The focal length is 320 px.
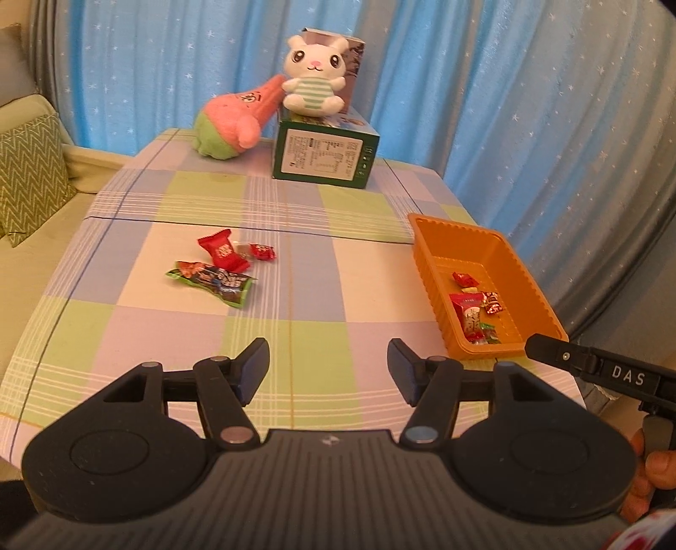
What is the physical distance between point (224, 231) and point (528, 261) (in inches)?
46.70

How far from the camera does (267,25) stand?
72.3 centimetres

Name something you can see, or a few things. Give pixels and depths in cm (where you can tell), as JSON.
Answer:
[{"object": "green-edged packet", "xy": [213, 281], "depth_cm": 37.1}, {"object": "table", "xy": [296, 339], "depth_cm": 36.1}, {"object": "red packet", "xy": [223, 251], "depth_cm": 39.8}, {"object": "plush rabbit", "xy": [313, 83], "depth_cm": 53.8}, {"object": "green box", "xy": [323, 159], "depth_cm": 61.0}, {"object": "green zigzag cushion", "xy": [30, 169]}]

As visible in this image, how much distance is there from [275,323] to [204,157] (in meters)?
0.463

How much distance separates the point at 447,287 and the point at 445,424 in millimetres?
461

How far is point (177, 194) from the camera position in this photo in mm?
512

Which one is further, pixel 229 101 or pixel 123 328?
pixel 229 101

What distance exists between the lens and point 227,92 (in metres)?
0.841

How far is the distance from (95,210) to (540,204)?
1.289 m

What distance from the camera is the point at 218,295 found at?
0.379m

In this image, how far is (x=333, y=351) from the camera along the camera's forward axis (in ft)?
1.179

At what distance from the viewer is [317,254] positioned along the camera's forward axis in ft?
1.574

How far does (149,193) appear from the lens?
49.8cm

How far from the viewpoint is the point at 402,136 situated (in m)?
0.927

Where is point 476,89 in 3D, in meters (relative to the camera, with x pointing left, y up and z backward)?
(-0.430, 0.525, -0.751)

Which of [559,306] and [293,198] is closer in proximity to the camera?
[293,198]

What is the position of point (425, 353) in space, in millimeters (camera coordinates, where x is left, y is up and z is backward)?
(-123, -110, -385)

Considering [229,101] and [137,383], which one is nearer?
[137,383]
